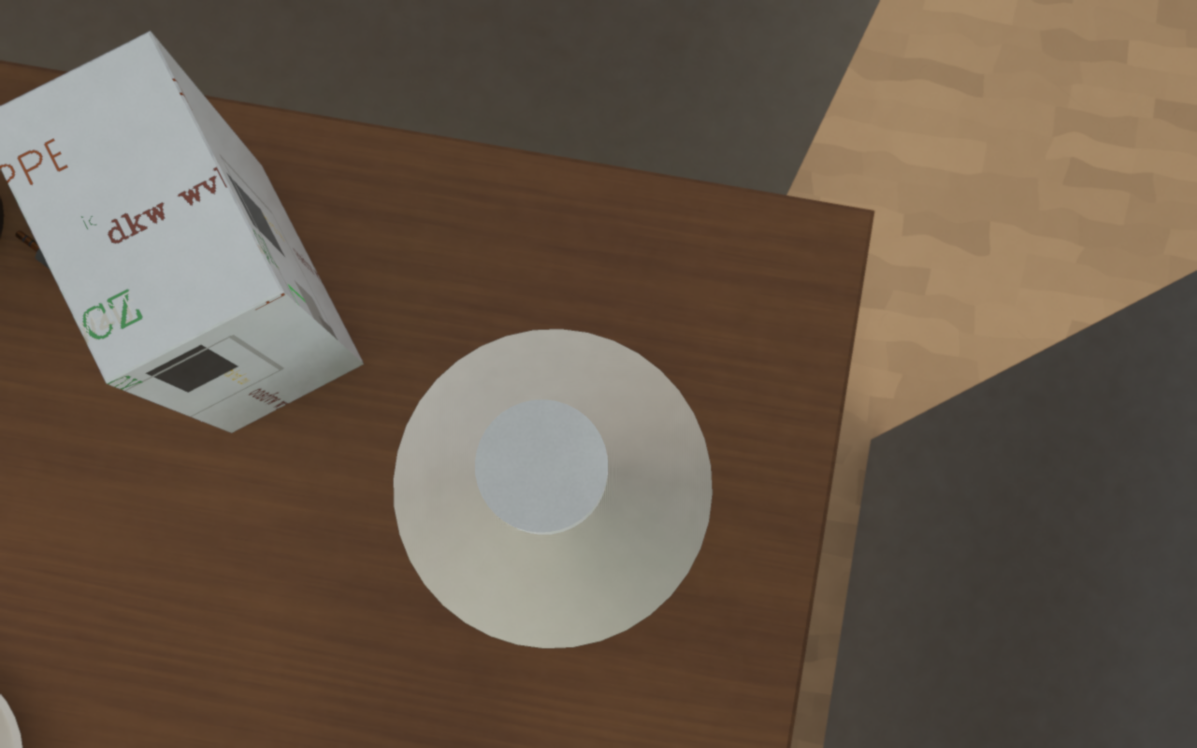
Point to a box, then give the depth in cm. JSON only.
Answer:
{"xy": [169, 241], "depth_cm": 49.6}

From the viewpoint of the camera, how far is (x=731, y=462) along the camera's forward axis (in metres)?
0.66

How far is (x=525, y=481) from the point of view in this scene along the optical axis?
34.3 centimetres

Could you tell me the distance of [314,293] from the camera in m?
0.60

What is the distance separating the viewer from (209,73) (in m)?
1.27

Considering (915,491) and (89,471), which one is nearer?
(89,471)

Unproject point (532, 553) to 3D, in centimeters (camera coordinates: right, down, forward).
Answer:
(-1.6, 4.4, 37.3)

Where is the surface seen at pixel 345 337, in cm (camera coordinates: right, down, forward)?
(-10.6, -1.5, 63.9)

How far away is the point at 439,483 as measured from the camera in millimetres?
392

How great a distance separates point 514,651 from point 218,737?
12.9 cm

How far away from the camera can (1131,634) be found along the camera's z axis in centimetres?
71.4

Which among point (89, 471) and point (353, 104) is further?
point (353, 104)

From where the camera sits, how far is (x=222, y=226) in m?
0.50

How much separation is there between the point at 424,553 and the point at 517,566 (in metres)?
0.04

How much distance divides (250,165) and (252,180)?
0.101 ft

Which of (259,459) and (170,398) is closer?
(170,398)

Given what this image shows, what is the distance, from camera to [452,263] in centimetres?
66.7

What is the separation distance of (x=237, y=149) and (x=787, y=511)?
272 millimetres
